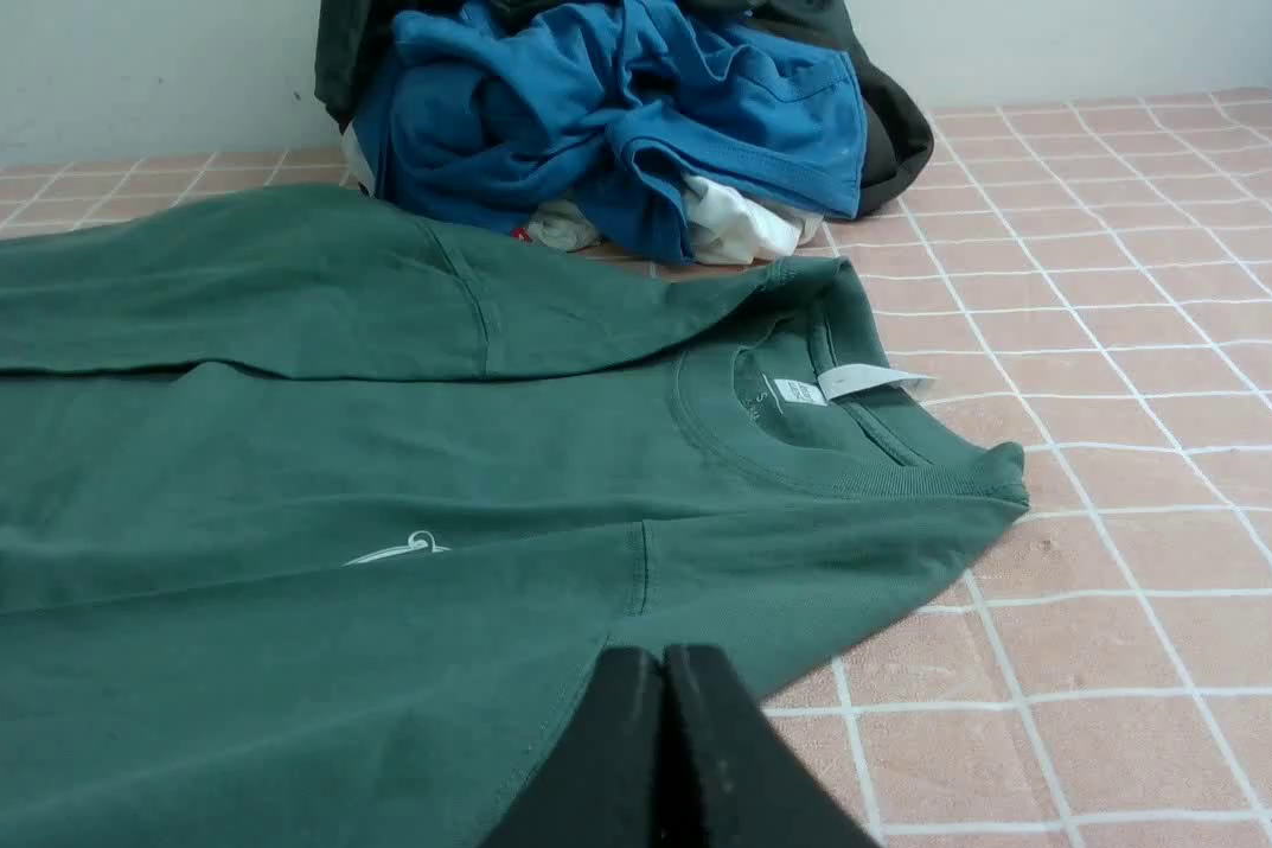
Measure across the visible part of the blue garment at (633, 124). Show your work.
Real size: about 24.4 cm
Opposite edges: (377, 78), (861, 165)
Size in pixels = sqrt((861 - 377)^2 + (165 - 78)^2) = 492 px
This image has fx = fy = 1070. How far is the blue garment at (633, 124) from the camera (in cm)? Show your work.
Depth = focal length * real size / size in pixels = 1070 * 24.4 / 492 = 53.1 cm
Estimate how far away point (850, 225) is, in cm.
56.6
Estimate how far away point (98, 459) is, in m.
0.409
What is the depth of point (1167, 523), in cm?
35.6
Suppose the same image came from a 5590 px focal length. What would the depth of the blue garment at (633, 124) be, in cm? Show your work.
Depth = focal length * real size / size in pixels = 5590 * 24.4 / 492 = 277.2 cm
